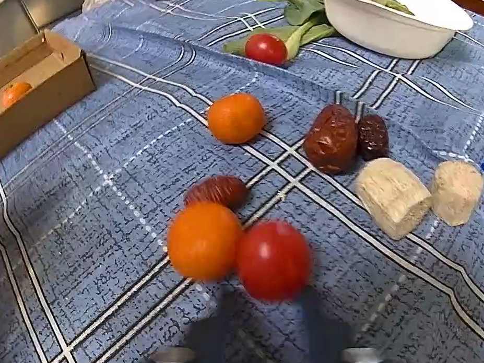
What depth does the camera see the round glossy tomato at, in inches? Reply in plain English.
Answer: Around 4.4 inches.
Tell me the width of the round glossy tomato in the real world. Measure in inches. Reply in plain English.
Answer: Looks like 1.1 inches.
Estimate the camera's range to the tray. Measure in inches. Reply in plain English.
Answer: Estimated at 7.6 inches.
